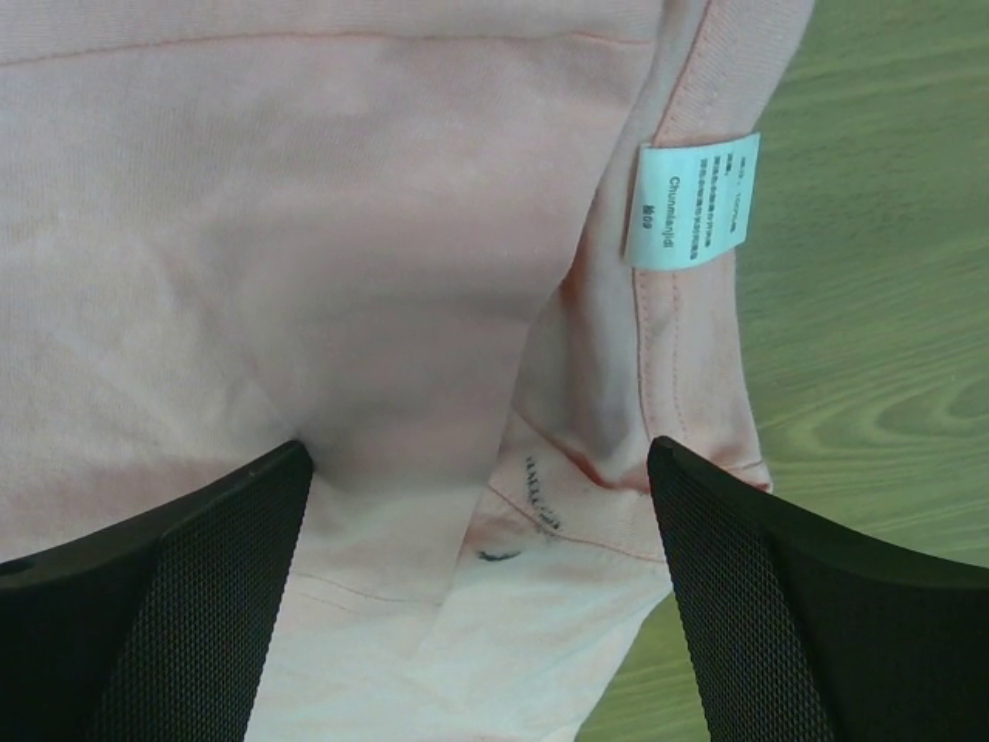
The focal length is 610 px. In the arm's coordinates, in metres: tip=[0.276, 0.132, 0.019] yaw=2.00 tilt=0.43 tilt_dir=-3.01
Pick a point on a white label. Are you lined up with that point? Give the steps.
White label: pixel (691, 201)
Going straight down, the gripper lands at: (473, 450)
Error right in the image ~ 0.047 m
Error up in the image ~ 0.060 m
Image right, in the arm's axes = (cos(yaw), sin(yaw)) = (cos(2.00), sin(2.00)) = (-0.416, 0.909)
Image up, in the arm's axes = (-sin(yaw), cos(yaw)) = (-0.909, -0.416)
Move = error right * image right + error up * image up = 0.047 * (-0.416, 0.909) + 0.060 * (-0.909, -0.416) = (-0.074, 0.018) m
Target = tip + move = (0.276, 0.132) + (-0.074, 0.018) = (0.202, 0.150) m
Distance to move = sqrt((-0.074)**2 + 0.018**2) = 0.076 m
Lined up (within 0.02 m)? 0.076 >= 0.02, so no
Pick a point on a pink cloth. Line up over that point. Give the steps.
Pink cloth: pixel (328, 223)
Going straight down, the gripper lands at: (473, 450)
Error right in the image ~ -0.027 m
Error up in the image ~ 0.058 m
Image right, in the arm's axes = (cos(yaw), sin(yaw)) = (cos(2.00), sin(2.00)) = (-0.416, 0.909)
Image up, in the arm's axes = (-sin(yaw), cos(yaw)) = (-0.909, -0.416)
Move = error right * image right + error up * image up = -0.027 * (-0.416, 0.909) + 0.058 * (-0.909, -0.416) = (-0.041, -0.049) m
Target = tip + move = (0.276, 0.132) + (-0.041, -0.049) = (0.235, 0.083) m
Distance to move = sqrt((-0.041)**2 + (-0.049)**2) = 0.064 m
Lined up to begin with (within 0.02 m)? 0.064 >= 0.02, so no
